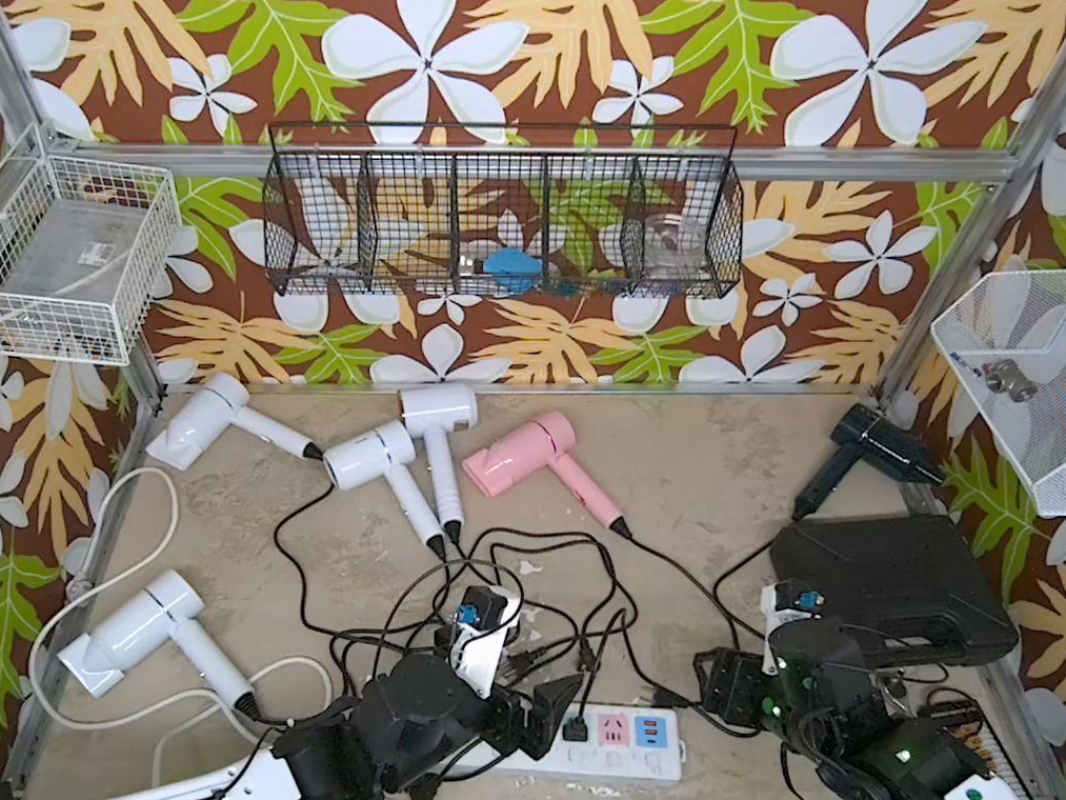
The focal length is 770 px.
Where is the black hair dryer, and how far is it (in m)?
(864, 431), 1.110 m
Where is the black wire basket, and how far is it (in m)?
(527, 212), 0.988 m
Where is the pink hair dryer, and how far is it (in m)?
(541, 444), 1.094 m
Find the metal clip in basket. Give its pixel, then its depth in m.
(1005, 375), 0.874 m
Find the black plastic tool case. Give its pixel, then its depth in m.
(898, 591), 0.942 m
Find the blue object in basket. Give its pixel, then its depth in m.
(518, 271), 0.957 m
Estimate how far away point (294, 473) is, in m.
1.128
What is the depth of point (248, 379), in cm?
126.5
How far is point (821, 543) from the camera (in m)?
0.974
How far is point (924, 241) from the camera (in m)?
1.063
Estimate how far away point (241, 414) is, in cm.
114.8
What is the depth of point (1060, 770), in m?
0.907
